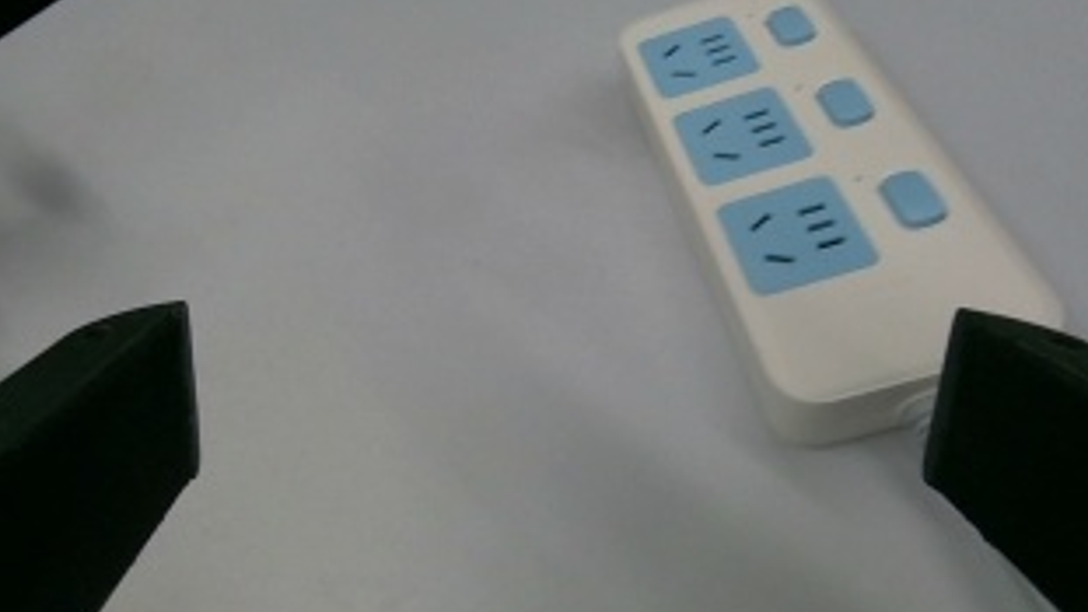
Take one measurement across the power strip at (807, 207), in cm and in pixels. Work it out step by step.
True span ~ 7.3 cm
Edges: (702, 251), (941, 152)
Span in the image = sqrt((941 - 702)**2 + (251 - 152)**2) = 259 px
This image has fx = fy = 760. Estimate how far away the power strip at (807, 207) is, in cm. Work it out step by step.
Depth = focal length * true span / span in the image = 760 * 7.3 / 259 = 21.4 cm
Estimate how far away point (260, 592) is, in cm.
22.5
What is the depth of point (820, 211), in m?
0.21
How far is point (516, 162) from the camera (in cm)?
29.7
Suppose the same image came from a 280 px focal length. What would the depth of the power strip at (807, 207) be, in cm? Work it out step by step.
Depth = focal length * true span / span in the image = 280 * 7.3 / 259 = 7.9 cm
